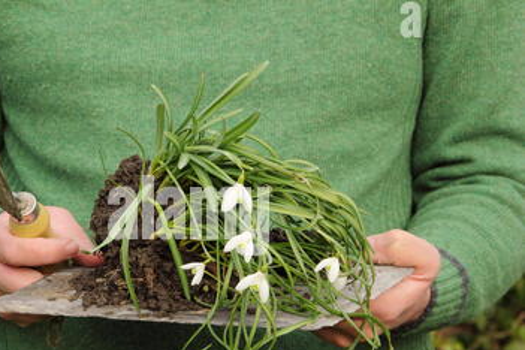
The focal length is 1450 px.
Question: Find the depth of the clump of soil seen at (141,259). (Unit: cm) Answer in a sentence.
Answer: The clump of soil seen at (141,259) is at a depth of 128.7cm.

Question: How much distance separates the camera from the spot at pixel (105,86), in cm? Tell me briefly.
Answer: The depth of the spot at pixel (105,86) is 154.9cm.

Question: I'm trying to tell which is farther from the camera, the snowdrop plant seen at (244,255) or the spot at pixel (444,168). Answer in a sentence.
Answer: Between the snowdrop plant seen at (244,255) and the spot at pixel (444,168), the object deeper in the scene is the spot at pixel (444,168).

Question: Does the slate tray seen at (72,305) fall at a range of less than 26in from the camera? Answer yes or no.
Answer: no

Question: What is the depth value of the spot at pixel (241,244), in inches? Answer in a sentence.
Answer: Measured from the camera, the spot at pixel (241,244) is 48.9in away.

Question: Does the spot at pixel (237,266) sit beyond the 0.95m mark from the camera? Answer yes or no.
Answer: yes

